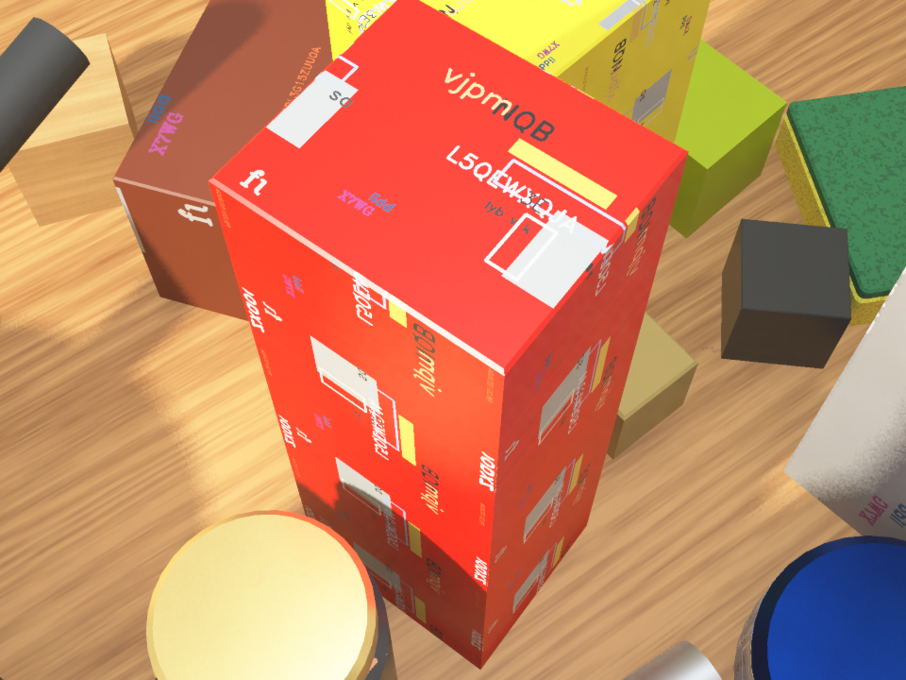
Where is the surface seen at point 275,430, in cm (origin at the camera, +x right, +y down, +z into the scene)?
(-6.5, 3.3, 44.9)

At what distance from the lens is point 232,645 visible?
0.301 m

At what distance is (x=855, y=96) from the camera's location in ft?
1.608

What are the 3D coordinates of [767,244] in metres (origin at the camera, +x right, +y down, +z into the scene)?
(0.113, -0.034, 0.443)

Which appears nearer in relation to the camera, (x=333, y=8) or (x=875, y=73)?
(x=333, y=8)

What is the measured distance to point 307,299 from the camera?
0.256 metres

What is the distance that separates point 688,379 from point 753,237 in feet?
0.192

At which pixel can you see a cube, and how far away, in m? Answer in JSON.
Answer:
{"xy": [785, 294], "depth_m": 0.433}

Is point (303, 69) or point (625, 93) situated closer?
point (625, 93)

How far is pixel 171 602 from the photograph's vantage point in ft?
1.004

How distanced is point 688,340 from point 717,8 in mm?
172

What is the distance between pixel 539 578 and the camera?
15.90 inches

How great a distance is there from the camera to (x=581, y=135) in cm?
24.6

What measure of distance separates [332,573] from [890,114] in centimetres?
30.6

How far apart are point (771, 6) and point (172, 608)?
1.275 feet

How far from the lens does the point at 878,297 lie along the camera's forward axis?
1.488 feet

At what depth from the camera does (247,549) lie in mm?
313

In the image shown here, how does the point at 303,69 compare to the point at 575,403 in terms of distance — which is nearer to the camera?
the point at 575,403
